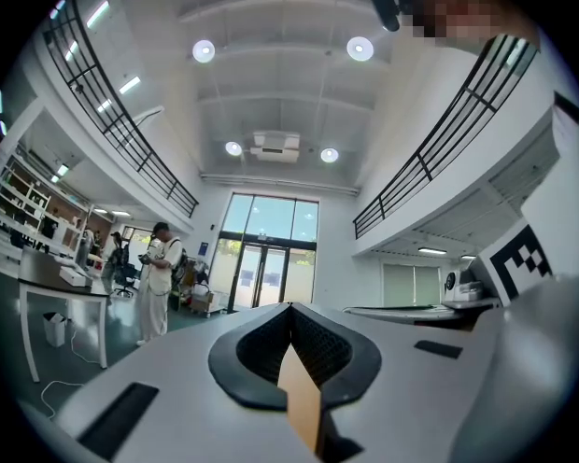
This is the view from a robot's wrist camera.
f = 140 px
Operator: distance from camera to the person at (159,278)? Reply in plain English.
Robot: Measured from the camera, the person at (159,278) is 1127 mm away.
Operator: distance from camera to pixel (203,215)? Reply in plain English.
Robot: Measured from the camera, pixel (203,215) is 4373 mm away.
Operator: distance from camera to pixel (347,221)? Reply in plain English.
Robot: Measured from the camera, pixel (347,221) is 4450 mm away.
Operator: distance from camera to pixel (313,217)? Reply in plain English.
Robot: Measured from the camera, pixel (313,217) is 4729 mm away.
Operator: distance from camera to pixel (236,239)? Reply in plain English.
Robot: Measured from the camera, pixel (236,239) is 4338 mm away.
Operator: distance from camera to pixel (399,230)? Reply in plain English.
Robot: Measured from the camera, pixel (399,230) is 2256 mm away.
